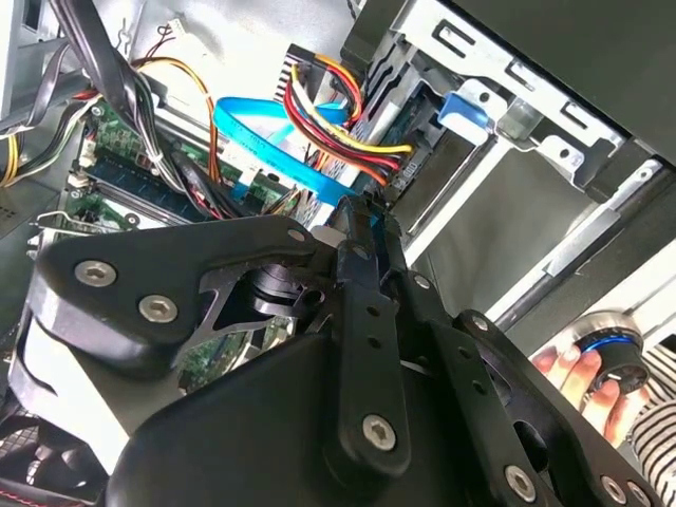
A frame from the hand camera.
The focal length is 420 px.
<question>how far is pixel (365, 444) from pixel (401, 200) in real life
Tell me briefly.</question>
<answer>The segment joining pixel (401, 200) and pixel (365, 444) has a length of 11 centimetres.</answer>
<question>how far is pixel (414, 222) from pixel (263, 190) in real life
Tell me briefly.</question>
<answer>The segment joining pixel (263, 190) and pixel (414, 222) has a length of 18 centimetres.</answer>
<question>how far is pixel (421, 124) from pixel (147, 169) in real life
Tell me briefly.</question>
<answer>The segment joining pixel (147, 169) and pixel (421, 124) has a length of 23 centimetres.</answer>
